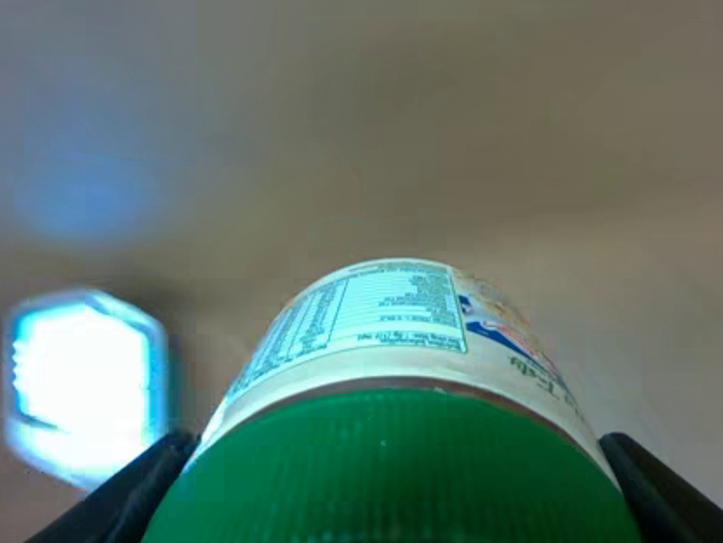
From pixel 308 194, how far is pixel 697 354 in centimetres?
31.7

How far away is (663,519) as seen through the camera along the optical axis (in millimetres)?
62

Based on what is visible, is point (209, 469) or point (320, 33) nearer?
point (209, 469)

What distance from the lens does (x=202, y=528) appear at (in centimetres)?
6.4

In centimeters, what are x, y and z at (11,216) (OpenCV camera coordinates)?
(-23.7, -3.8, 40.5)

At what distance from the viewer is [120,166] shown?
0.360m

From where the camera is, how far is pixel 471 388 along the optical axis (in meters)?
0.075

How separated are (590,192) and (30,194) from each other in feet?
1.238

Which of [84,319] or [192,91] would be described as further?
[84,319]

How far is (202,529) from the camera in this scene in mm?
63

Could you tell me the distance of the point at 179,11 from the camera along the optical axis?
266mm

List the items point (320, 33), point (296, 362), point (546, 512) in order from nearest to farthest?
point (546, 512) → point (296, 362) → point (320, 33)

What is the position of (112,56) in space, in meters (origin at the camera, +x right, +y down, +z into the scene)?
(-0.123, -0.107, 0.288)

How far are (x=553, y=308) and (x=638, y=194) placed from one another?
0.390 ft

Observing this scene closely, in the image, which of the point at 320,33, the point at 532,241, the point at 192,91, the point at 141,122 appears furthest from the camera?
the point at 532,241

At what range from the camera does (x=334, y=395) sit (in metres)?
0.075

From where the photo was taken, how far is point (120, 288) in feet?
1.608

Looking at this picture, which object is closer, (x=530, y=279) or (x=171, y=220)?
(x=171, y=220)

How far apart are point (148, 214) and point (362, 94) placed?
18.5 cm

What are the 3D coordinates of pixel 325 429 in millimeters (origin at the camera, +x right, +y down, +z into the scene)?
(-4, 19, 70)

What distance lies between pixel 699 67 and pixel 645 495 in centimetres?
31.4

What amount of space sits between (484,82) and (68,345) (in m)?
0.373

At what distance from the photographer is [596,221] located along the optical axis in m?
0.414
